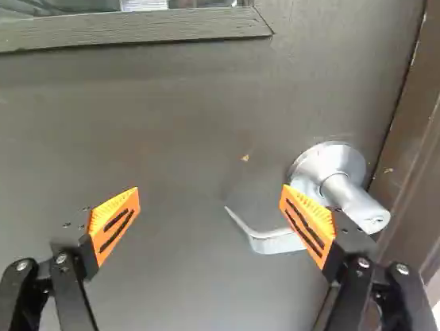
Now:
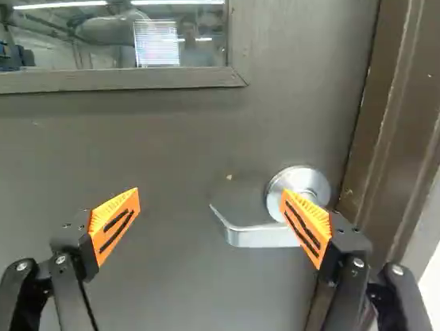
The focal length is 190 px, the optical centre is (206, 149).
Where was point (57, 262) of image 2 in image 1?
on the gripper
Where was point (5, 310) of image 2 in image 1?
on the gripper
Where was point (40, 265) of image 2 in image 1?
on the gripper
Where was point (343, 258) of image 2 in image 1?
on the gripper
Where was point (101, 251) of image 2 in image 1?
on the gripper
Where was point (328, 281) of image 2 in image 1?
on the gripper
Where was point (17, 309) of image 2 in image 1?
on the gripper
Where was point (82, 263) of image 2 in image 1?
on the gripper
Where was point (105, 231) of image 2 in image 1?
on the gripper
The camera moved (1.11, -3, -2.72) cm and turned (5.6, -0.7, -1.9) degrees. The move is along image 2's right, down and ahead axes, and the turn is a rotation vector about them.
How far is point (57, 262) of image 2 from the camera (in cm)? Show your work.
Match in image 1: it moves with the camera, so can't triangulate
Depth ≈ 9.9 cm
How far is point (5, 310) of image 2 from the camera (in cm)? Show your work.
Match in image 1: it moves with the camera, so can't triangulate
Depth ≈ 7.8 cm
